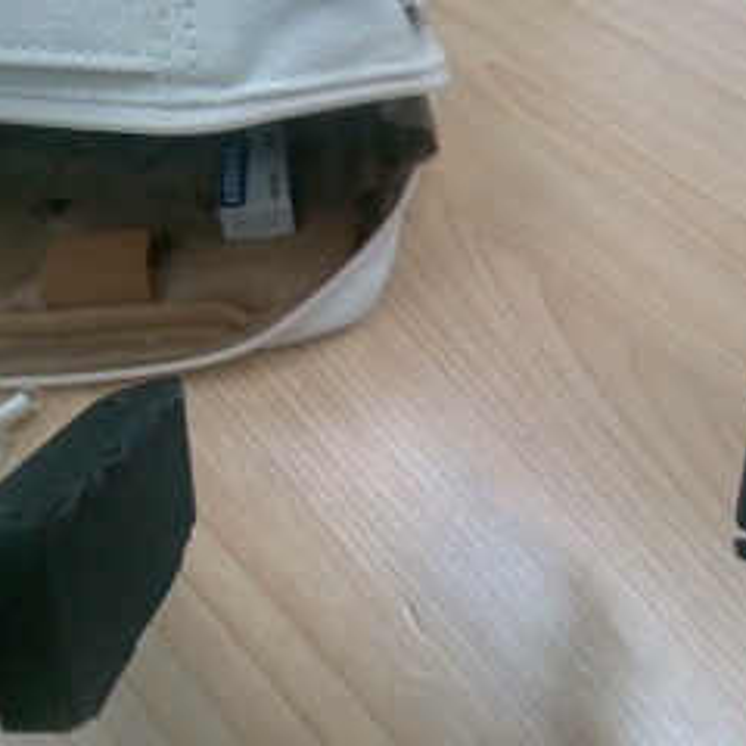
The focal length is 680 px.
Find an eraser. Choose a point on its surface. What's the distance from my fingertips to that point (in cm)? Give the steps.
Where the fingertips would meet: at (459, 411), depth ≈ 11.2 cm
Eraser: at (256, 184), depth ≈ 17.0 cm
Forward = object depth - fingertip depth = 17.0 - 11.2 = 5.8 cm
Right of the fingertips ≈ -4.6 cm
Down from the fingertips ≈ -5.4 cm
Straight-line distance = √(forward² + right² + down²) = √(5.8² + (-4.6)² + (-5.4)²) = 9.2 cm
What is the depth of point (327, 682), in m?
0.133
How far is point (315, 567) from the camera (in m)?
0.144
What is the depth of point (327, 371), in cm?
16.7
